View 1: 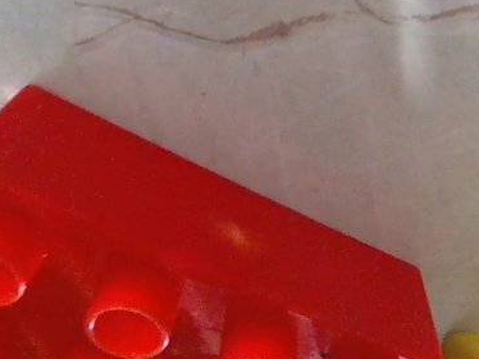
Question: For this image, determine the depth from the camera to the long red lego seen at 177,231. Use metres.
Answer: 0.059m

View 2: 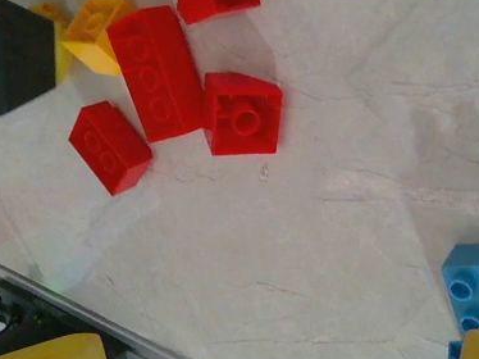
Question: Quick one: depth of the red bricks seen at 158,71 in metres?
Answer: 0.254m

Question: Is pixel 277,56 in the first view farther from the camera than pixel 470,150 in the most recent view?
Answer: no

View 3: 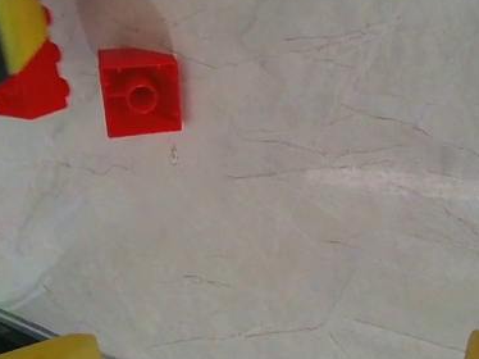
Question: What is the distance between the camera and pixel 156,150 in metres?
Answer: 0.250m

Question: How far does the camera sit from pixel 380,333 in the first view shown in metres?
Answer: 0.063m

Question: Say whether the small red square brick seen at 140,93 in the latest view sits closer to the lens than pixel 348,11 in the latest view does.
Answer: no

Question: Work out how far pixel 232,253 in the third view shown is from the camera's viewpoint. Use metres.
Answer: 0.248m

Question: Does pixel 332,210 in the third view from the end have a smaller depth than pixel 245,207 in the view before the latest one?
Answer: yes

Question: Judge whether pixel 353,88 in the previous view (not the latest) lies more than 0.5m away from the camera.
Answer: no

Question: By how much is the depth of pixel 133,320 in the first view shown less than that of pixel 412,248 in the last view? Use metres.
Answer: 0.132m

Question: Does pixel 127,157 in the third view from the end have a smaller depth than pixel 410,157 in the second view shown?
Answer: yes

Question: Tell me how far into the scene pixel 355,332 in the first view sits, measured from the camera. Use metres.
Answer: 0.061m

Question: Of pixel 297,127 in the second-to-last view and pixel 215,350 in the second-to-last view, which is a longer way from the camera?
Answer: pixel 215,350 in the second-to-last view

